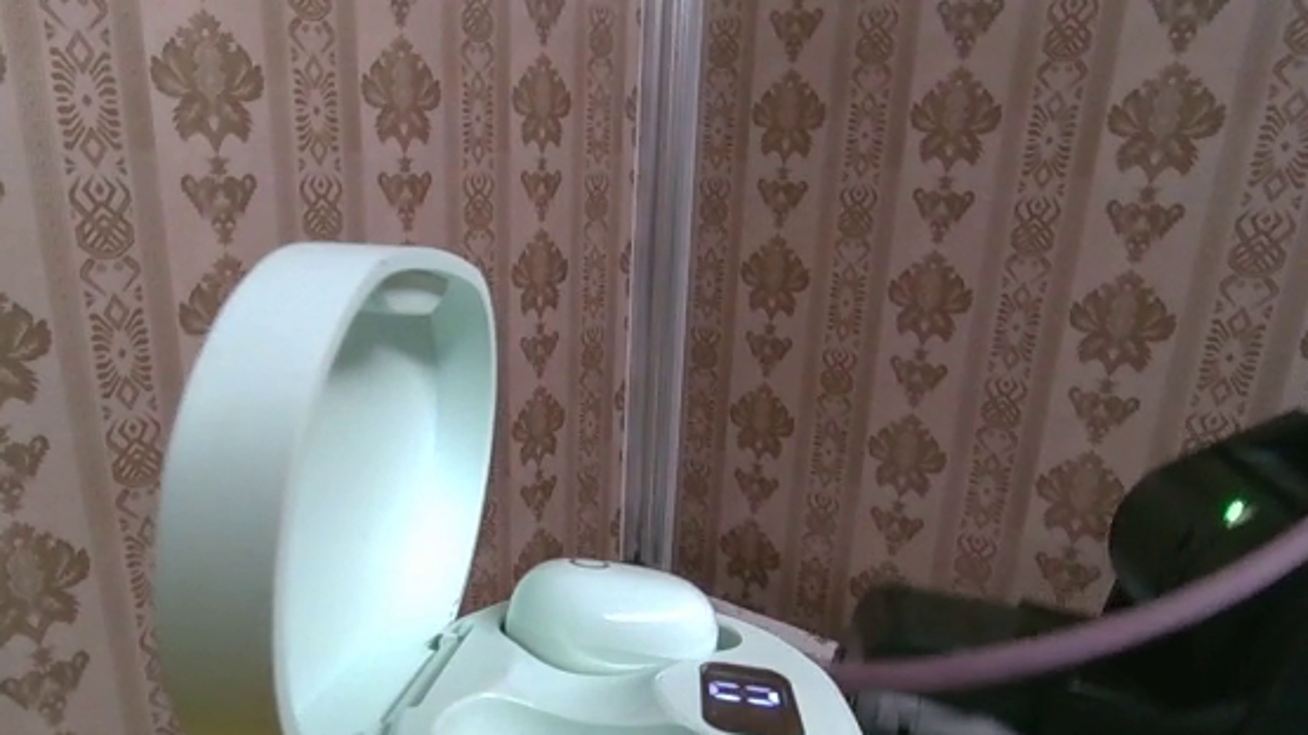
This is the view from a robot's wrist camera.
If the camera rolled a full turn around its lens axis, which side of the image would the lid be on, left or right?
left
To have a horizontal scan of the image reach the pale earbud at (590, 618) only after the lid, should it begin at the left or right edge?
left
